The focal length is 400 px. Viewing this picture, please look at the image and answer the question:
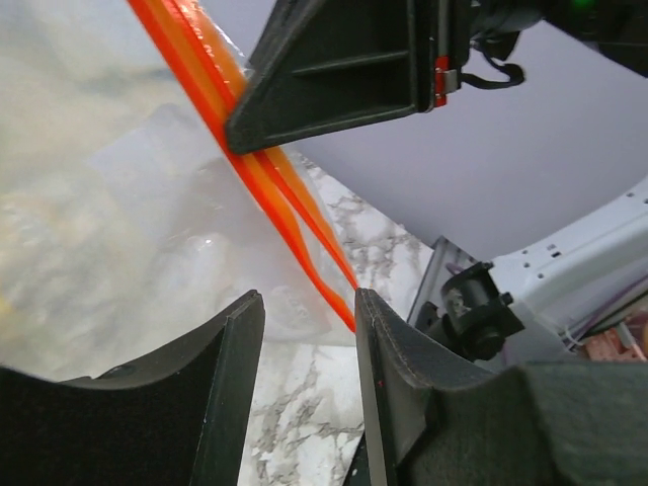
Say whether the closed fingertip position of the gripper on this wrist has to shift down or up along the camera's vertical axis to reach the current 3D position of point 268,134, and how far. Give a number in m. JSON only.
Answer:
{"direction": "up", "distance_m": 0.061}

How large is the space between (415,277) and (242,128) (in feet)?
1.778

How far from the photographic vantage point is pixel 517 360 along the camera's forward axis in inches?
24.13

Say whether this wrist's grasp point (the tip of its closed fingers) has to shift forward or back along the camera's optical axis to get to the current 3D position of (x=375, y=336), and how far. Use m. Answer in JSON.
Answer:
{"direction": "back", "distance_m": 0.050}

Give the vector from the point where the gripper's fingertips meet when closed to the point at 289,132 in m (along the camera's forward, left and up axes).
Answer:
(0.002, 0.007, 0.063)

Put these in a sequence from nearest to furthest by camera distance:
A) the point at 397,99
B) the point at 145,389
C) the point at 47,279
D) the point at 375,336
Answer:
the point at 145,389 → the point at 375,336 → the point at 397,99 → the point at 47,279

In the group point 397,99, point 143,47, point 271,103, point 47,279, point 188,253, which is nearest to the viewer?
point 271,103

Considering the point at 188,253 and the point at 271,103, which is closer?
the point at 271,103

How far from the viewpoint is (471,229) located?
73.4cm

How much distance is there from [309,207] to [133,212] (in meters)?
0.369

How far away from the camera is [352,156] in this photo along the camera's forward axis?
75.3 cm

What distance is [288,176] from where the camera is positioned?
0.158 meters

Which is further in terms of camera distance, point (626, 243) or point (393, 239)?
point (393, 239)

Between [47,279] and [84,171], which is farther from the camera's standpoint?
[84,171]

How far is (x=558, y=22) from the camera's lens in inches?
8.61

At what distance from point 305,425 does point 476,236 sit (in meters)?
0.503

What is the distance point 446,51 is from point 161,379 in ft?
0.516

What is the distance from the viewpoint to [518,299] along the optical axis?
1.324ft

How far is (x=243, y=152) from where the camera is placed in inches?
5.65

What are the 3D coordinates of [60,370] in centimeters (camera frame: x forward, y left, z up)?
(31.6, 21.5, -9.8)

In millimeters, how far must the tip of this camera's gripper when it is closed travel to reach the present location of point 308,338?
318

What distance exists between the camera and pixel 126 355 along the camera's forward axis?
347 mm

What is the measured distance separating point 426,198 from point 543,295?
366 mm

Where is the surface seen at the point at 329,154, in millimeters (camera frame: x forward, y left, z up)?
(768, -3, 182)

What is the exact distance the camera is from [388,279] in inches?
23.87

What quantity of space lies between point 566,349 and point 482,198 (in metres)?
0.311

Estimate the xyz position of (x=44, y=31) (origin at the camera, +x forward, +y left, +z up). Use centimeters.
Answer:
(52.3, 37.8, 28.8)
